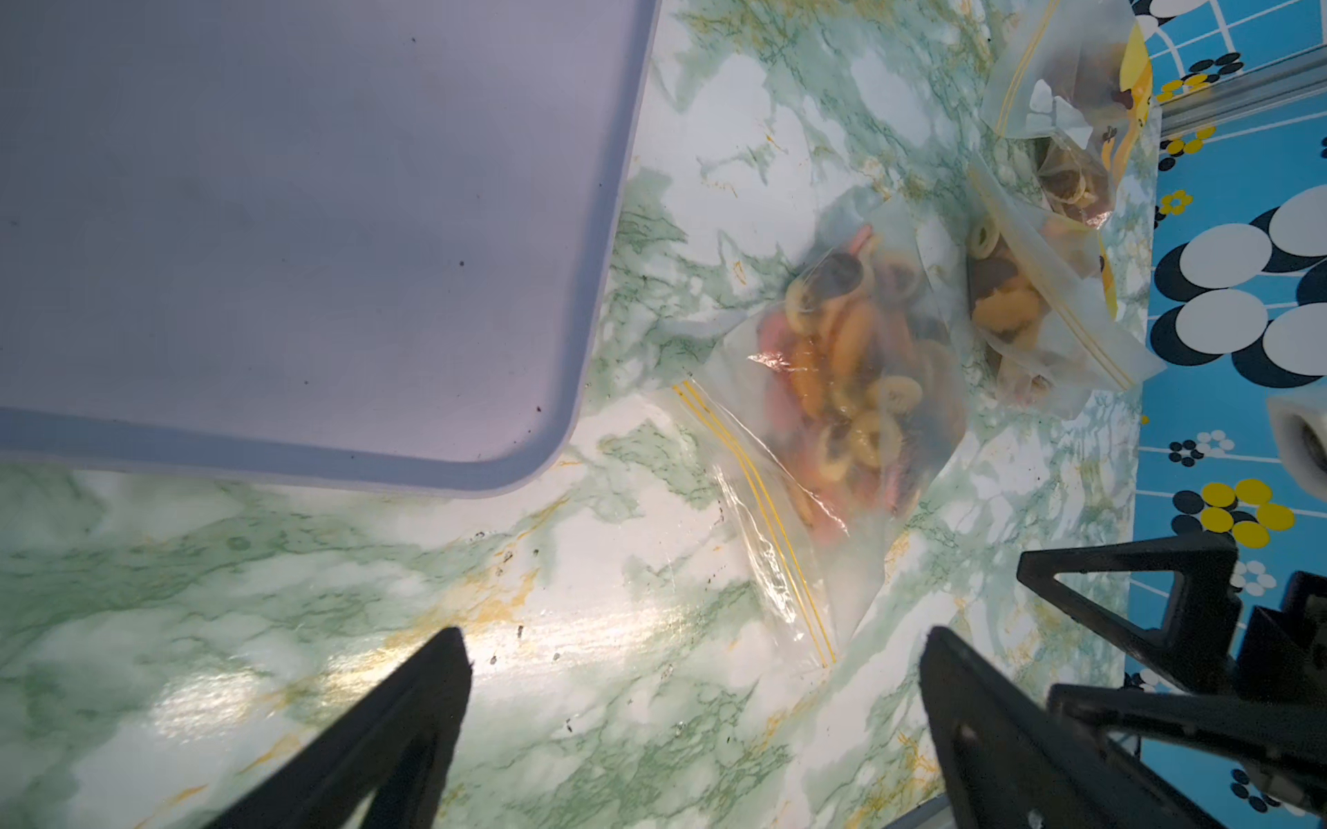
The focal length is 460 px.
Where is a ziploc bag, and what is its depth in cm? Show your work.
Position in the image: (1043, 320)
Edges: (972, 161), (1088, 393)
Size in pixels = √((1088 - 972)² + (393 - 161)²) = 259 px
Physical size ≈ 17.4 cm
Distance = focal length × physical size / size in pixels = 460 × 17.4 / 259 = 30.9 cm
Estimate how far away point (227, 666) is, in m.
0.147
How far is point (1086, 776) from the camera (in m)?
0.061
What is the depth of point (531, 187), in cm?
18.6
